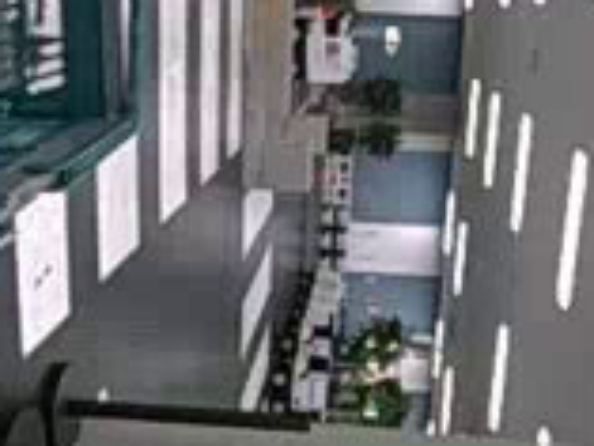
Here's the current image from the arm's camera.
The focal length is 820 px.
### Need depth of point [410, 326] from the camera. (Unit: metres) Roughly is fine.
11.90 metres

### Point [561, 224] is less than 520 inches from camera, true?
Yes

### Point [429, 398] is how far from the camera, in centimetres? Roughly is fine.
1187 centimetres

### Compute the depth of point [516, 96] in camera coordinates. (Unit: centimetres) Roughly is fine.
921 centimetres

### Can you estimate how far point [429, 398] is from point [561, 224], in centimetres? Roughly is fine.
564 centimetres

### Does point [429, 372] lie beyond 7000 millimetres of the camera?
Yes

